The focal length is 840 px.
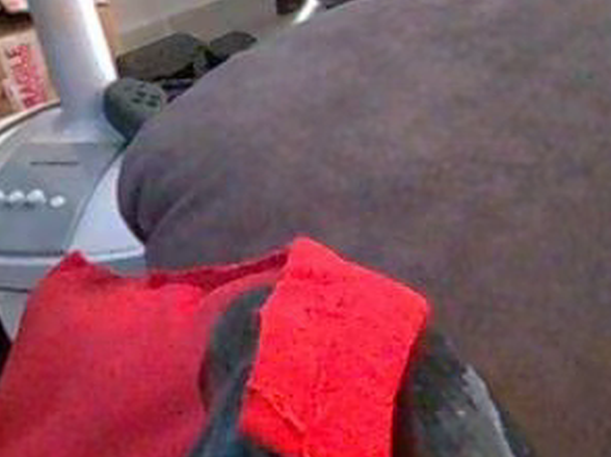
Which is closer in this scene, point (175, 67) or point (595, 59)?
point (595, 59)

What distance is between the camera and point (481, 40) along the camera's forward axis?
1.041 ft

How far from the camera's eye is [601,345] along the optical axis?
0.25 m

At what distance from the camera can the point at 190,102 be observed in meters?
0.34

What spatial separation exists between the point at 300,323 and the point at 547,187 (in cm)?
21.7

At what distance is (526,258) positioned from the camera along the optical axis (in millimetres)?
260

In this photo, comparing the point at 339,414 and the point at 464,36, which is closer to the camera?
the point at 339,414

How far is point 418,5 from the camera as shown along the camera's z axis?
342mm

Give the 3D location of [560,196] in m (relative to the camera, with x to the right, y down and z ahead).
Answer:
(0.078, -0.009, 0.272)

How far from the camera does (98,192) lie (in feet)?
2.16

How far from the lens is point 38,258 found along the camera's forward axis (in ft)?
2.03

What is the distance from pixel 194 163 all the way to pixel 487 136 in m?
0.10

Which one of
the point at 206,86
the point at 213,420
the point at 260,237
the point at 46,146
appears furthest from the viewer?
the point at 46,146

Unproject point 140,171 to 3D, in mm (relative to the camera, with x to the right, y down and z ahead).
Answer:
(-68, -23, 342)

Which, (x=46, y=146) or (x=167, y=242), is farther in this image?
(x=46, y=146)

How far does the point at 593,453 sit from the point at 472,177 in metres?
0.09

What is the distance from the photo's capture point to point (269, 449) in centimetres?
5.9

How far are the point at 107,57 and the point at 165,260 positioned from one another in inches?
17.90

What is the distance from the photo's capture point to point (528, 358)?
0.25 meters

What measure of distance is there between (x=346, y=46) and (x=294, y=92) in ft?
0.10

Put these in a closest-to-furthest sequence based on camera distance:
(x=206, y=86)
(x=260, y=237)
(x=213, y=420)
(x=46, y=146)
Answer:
(x=213, y=420), (x=260, y=237), (x=206, y=86), (x=46, y=146)

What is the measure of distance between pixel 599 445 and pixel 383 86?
0.14 metres

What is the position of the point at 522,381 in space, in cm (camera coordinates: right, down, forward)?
(6.2, 4.4, 24.6)
